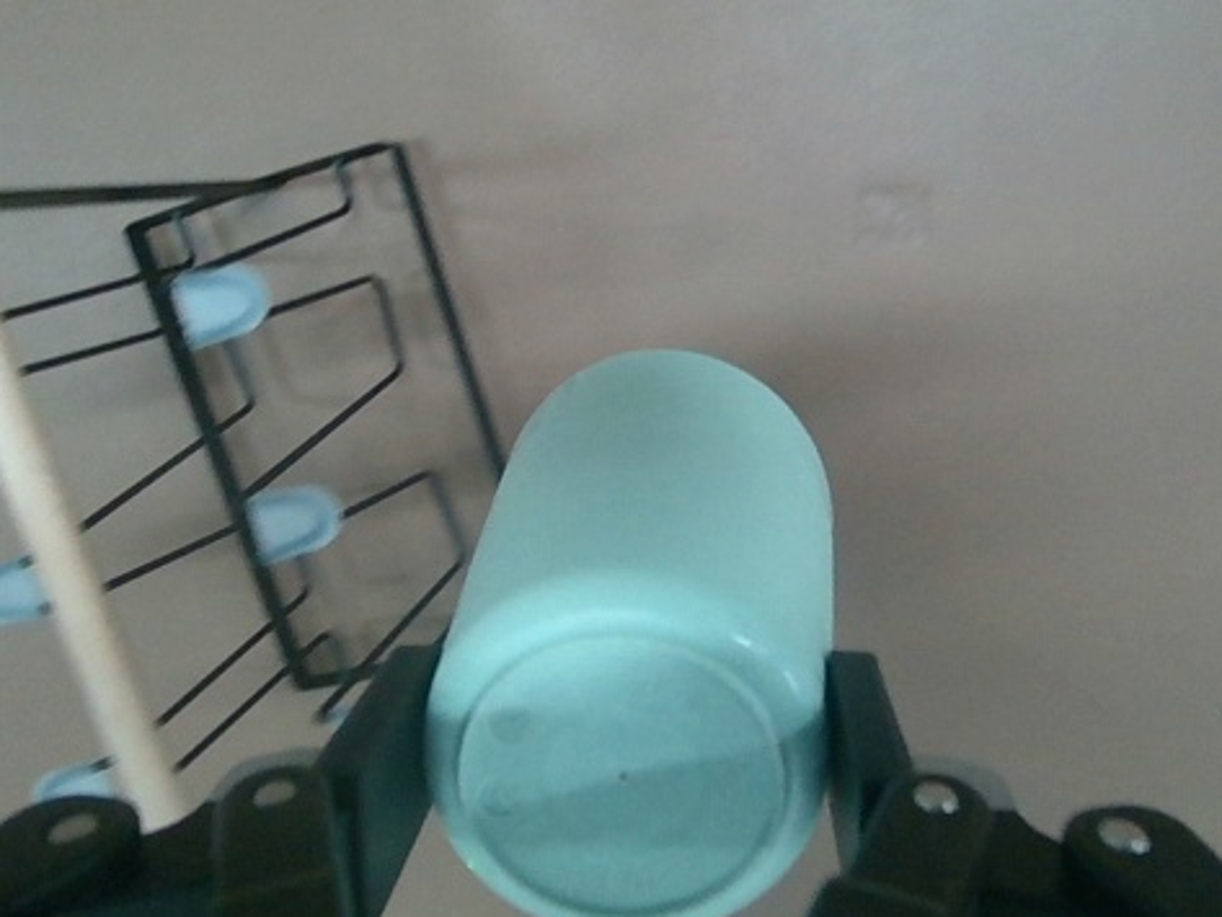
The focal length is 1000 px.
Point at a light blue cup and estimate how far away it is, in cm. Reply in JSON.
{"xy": [629, 742], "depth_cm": 12.6}
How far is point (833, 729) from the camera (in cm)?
13.7
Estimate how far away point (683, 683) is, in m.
0.124
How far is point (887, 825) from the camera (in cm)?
10.8
